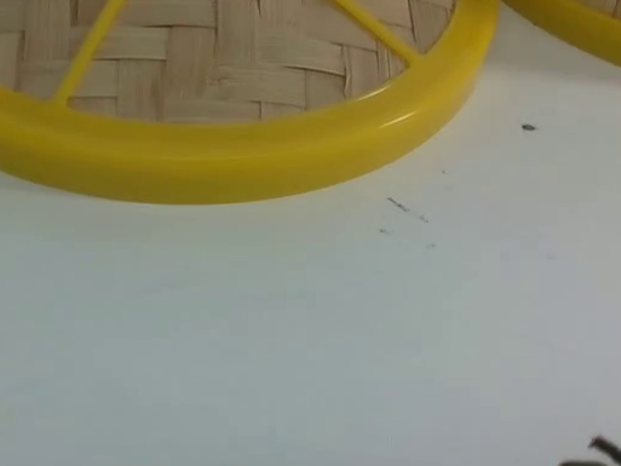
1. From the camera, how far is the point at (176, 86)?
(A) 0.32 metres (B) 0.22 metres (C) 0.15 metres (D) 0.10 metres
A
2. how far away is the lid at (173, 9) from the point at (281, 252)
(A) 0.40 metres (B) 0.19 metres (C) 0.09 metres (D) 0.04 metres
C
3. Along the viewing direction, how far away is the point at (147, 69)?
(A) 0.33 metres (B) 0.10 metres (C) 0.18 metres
A
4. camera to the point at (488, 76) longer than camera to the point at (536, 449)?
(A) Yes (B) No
A
